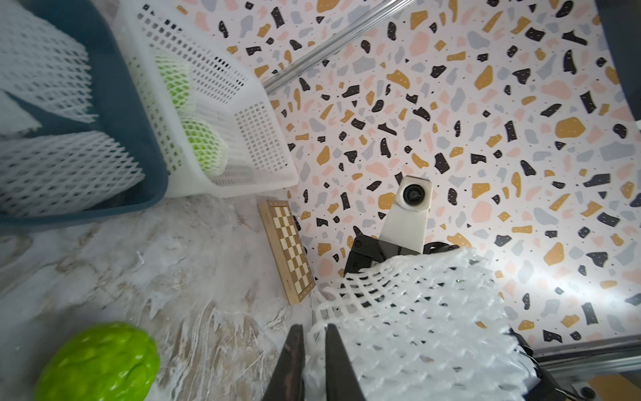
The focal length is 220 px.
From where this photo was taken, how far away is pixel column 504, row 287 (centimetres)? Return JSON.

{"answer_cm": 64.0}

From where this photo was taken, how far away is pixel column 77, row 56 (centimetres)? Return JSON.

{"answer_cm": 24.3}

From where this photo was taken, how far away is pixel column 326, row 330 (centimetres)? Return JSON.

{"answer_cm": 8.9}

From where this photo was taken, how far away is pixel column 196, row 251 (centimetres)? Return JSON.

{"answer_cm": 34.0}

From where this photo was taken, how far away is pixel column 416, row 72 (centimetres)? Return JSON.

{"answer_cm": 66.8}

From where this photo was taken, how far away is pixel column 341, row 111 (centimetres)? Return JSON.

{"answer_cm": 72.7}

